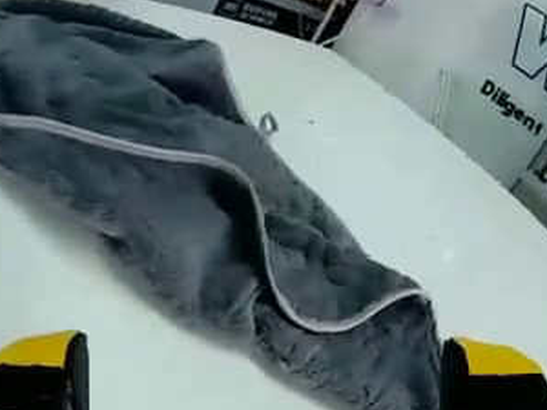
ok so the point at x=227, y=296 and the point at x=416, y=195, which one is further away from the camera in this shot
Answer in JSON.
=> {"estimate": "point at x=416, y=195"}
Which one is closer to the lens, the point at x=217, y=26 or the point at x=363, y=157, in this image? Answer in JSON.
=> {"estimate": "point at x=363, y=157"}
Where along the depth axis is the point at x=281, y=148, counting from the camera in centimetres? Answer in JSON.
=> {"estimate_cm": 45.3}
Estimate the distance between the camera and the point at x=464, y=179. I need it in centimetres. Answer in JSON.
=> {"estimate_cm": 71.2}
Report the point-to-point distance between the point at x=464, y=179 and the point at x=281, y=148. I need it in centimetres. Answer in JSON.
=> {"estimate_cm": 45.7}
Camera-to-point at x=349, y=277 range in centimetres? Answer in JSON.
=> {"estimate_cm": 27.4}
